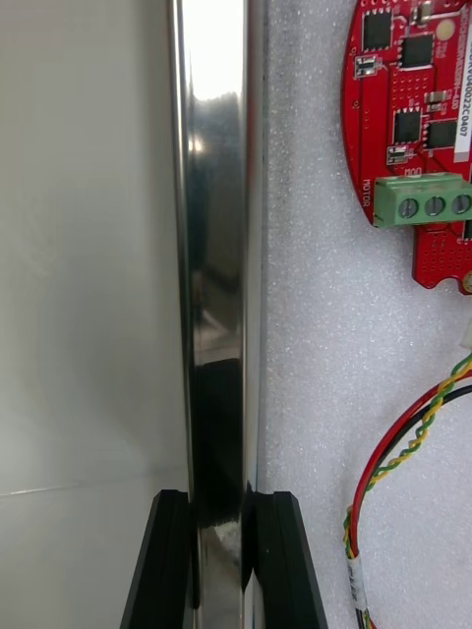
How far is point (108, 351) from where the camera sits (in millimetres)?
105

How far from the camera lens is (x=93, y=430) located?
113mm

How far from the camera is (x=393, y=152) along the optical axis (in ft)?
0.282

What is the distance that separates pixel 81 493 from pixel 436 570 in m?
0.124

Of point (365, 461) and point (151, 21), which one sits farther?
point (365, 461)

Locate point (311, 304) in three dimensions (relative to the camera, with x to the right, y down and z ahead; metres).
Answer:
(0.021, -0.003, 0.099)

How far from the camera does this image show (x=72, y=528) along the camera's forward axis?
124mm

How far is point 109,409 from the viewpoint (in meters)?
0.111

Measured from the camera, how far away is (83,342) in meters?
0.104

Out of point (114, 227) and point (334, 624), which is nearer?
point (114, 227)

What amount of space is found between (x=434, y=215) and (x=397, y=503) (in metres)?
0.091

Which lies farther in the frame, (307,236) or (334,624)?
(334,624)

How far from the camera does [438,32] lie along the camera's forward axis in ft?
0.258

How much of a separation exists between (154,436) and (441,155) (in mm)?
103

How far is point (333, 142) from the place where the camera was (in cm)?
8.7

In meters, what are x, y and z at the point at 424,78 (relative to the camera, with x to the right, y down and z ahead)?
(0.042, -0.050, 0.081)

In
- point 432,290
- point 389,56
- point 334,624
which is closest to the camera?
point 389,56

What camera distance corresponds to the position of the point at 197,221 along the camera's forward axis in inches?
2.70

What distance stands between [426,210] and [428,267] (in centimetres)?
1.6

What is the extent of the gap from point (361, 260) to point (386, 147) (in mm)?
26

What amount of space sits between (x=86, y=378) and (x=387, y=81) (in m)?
0.103

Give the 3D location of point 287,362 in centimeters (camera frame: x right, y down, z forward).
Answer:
(1.6, 1.3, 10.4)

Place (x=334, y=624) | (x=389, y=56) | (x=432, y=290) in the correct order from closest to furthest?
(x=389, y=56) < (x=432, y=290) < (x=334, y=624)
